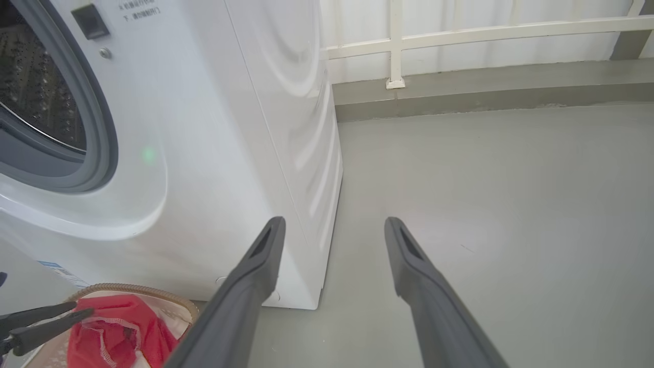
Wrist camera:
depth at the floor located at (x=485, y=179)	68 cm
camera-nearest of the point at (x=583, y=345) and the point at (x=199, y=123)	The point at (x=199, y=123)
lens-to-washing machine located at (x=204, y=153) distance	24 cm
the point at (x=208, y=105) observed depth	20 cm
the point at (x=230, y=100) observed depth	21 cm
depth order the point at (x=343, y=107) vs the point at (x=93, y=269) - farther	The point at (x=343, y=107)
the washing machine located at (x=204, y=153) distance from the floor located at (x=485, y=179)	71 cm
